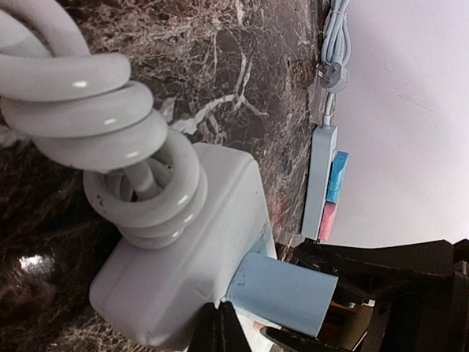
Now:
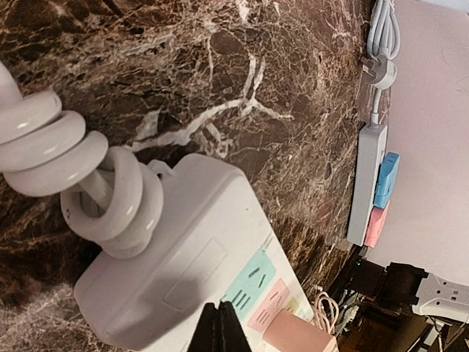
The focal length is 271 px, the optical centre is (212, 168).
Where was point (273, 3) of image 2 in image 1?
[260, 9]
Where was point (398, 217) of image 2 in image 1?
[342, 214]
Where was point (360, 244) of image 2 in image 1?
[314, 237]
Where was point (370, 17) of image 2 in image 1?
[323, 28]
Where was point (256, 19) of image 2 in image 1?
[248, 22]
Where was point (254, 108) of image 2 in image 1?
[242, 104]
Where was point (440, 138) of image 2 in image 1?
[381, 139]
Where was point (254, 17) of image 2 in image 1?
[247, 20]
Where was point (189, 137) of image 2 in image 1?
[196, 127]
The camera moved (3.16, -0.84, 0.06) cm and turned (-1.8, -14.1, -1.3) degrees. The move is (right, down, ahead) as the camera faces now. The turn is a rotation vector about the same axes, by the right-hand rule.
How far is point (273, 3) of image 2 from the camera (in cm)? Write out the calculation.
In image 1: (260, 9)
Lens distortion: too large to triangulate
Depth by eye ≈ 13.0 cm
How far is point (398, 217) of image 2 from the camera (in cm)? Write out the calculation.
In image 1: (342, 214)
Lens distortion: too large to triangulate
Depth by eye ≈ 54.4 cm
